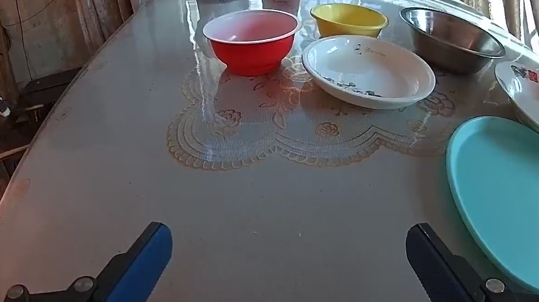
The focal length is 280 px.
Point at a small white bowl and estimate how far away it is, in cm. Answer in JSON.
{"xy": [368, 72], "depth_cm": 32.0}
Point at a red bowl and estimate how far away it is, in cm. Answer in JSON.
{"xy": [253, 43], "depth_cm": 26.3}
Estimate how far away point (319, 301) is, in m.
0.143
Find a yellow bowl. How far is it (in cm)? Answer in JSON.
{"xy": [355, 16], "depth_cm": 40.5}
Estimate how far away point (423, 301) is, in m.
0.137
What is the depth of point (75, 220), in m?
0.171
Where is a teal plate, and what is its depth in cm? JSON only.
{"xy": [513, 186], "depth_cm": 19.3}
